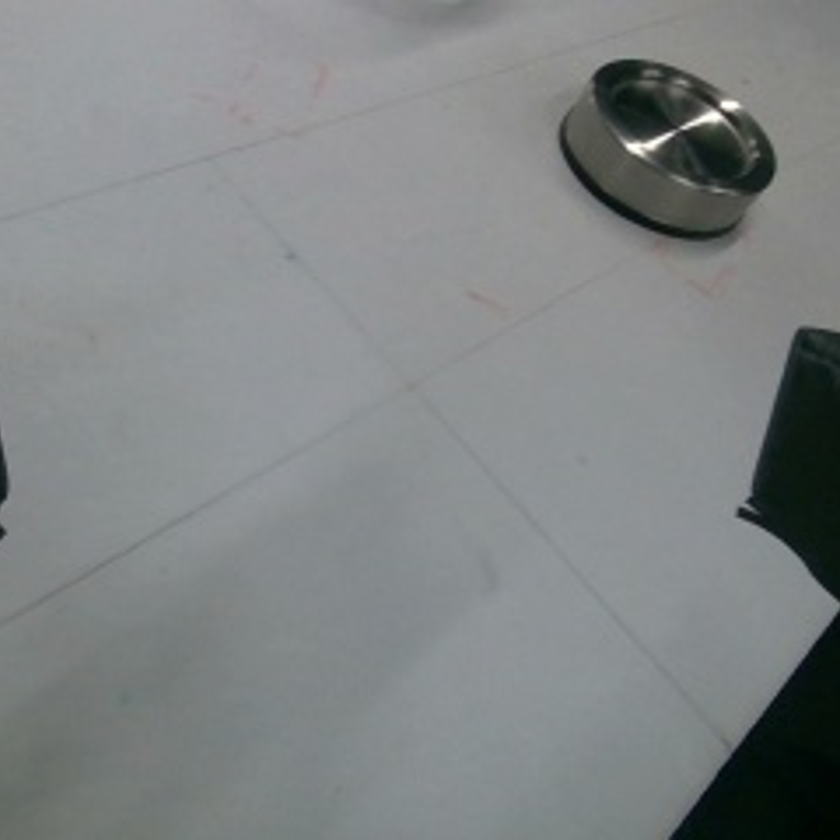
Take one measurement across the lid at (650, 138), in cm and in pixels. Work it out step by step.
Actual size ~ 6.8 cm
Endpoints: (581, 92), (750, 205)
Size in the image = sqrt((750 - 581)**2 + (205 - 92)**2) = 203 px
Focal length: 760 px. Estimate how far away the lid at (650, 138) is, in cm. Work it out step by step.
Distance = focal length * actual size / size in the image = 760 * 6.8 / 203 = 25.5 cm
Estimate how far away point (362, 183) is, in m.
0.23
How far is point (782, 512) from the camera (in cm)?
8.3
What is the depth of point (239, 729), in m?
0.14
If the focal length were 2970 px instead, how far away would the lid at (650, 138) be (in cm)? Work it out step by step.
Distance = focal length * actual size / size in the image = 2970 * 6.8 / 203 = 99.5 cm
